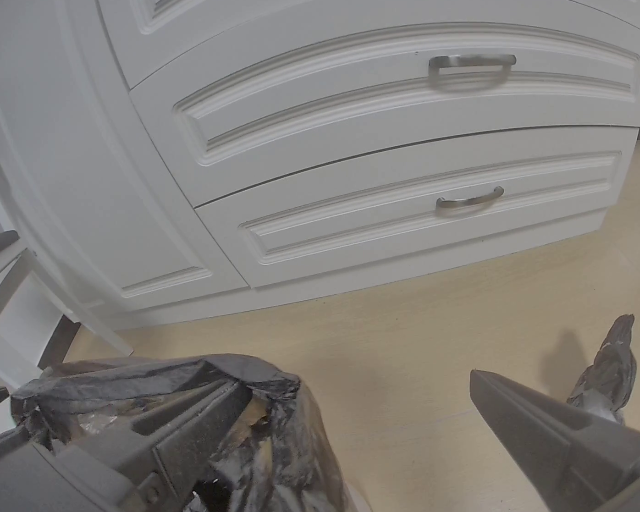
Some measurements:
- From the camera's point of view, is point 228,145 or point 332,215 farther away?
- Point 332,215 is more distant.
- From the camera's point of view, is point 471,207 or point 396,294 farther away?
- Point 396,294 is more distant.
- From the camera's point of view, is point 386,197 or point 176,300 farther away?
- Point 176,300 is more distant.
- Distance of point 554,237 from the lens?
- About 35.1 cm.
